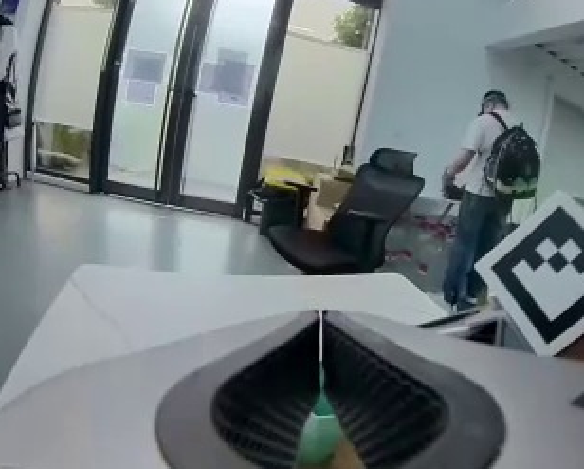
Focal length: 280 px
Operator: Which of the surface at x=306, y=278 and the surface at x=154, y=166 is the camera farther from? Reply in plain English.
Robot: My answer is the surface at x=154, y=166.
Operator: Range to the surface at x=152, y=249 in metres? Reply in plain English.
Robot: Roughly 2.10 meters.
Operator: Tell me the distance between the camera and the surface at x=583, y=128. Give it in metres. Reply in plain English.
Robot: Its depth is about 2.63 meters.
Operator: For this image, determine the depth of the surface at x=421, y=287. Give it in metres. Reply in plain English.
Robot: Somewhere near 2.15 meters.
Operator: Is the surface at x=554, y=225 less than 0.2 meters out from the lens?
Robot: Yes
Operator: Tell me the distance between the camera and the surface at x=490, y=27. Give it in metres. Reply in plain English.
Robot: The depth is 2.07 meters.
